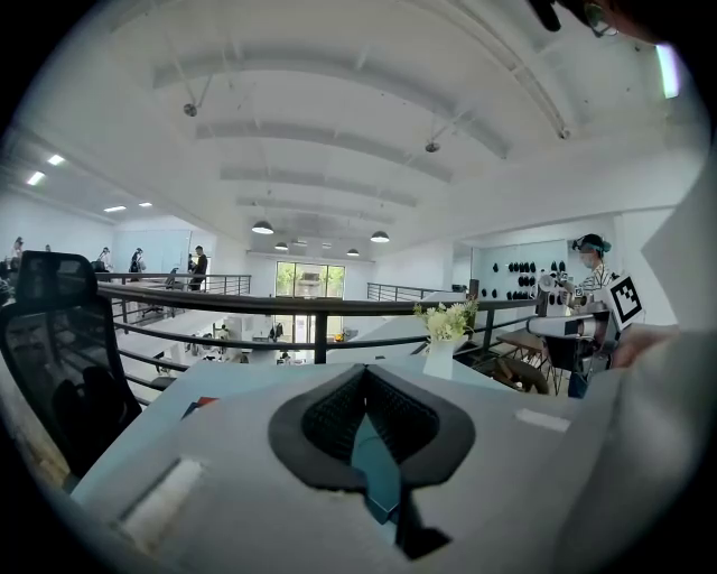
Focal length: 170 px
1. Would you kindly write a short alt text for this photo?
Fisheye view from a gripper over a table beside a dark railing, with people working in a large white room.
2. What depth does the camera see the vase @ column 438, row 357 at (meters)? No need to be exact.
Around 0.4 meters.
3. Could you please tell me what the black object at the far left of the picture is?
A black office chair
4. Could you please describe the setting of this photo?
It is a bright, white indoor workspace on an upper level, with railings overlooking a lower floor.
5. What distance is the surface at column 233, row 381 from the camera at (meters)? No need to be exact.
Looks like 0.5 meters.
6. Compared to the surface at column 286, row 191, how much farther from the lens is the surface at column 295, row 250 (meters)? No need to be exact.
Close to 2.0 meters.
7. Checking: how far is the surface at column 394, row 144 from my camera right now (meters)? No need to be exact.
The depth is 2.7 meters.
